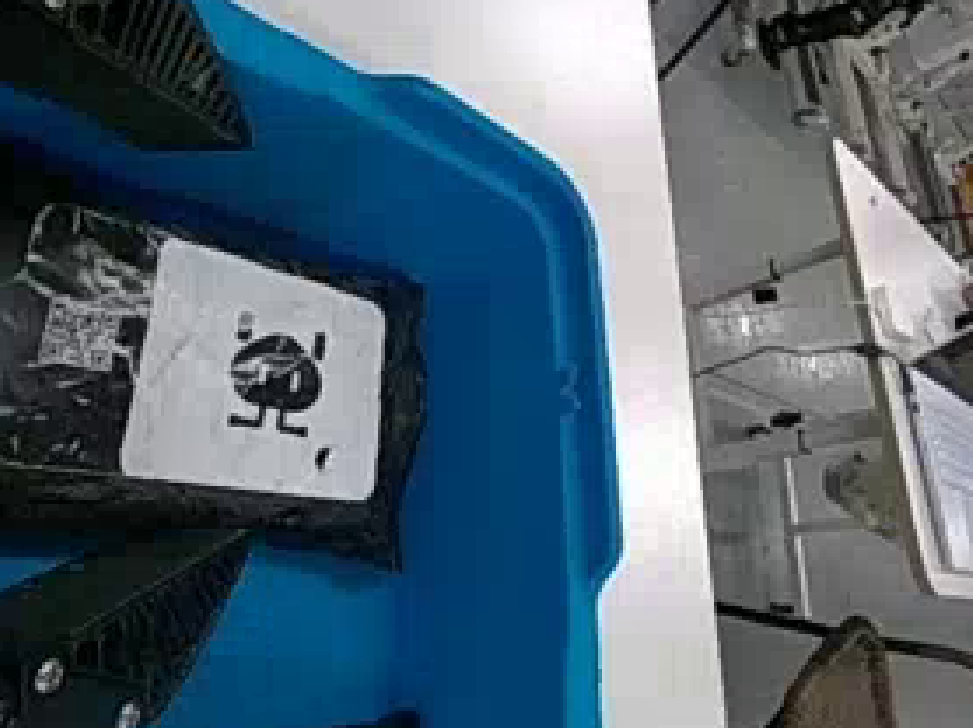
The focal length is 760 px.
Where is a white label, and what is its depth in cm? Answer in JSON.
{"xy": [253, 418], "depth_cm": 18.5}
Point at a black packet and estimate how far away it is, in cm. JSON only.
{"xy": [33, 257], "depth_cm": 15.7}
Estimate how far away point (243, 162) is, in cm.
19.9
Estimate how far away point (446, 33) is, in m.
0.345
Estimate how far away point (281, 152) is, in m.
0.197
